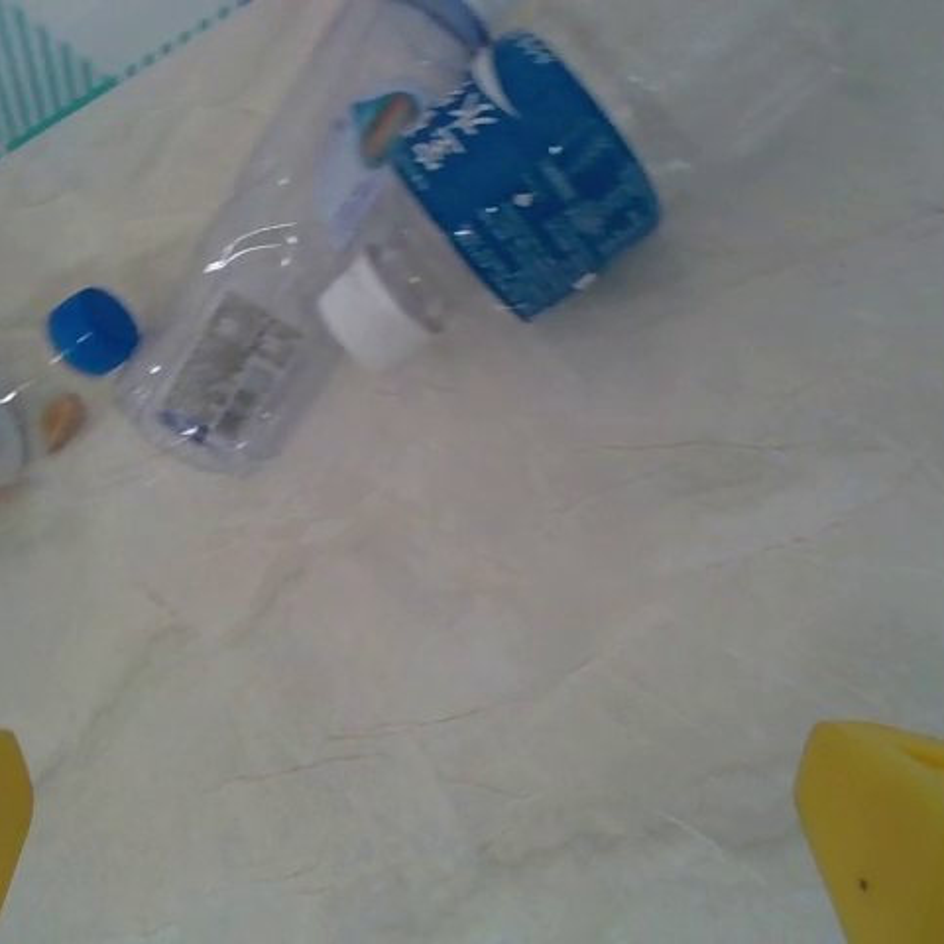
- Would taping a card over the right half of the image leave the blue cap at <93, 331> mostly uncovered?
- yes
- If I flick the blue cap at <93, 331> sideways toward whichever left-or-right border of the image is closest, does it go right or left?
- left
